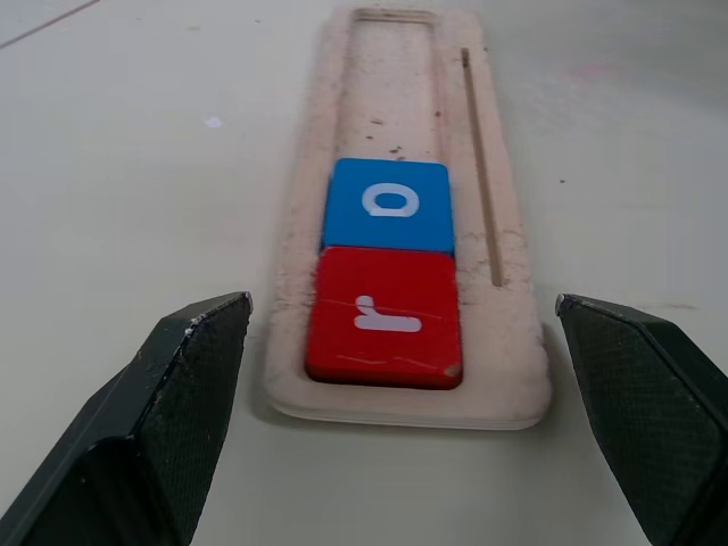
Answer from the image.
3D distance between the surface at [125, 386] and the surface at [320, 114]: 99 mm
range to the surface at [125, 386]: 62 mm
farther item, the surface at [206, 355] vs the surface at [320, 114]: The surface at [320, 114]
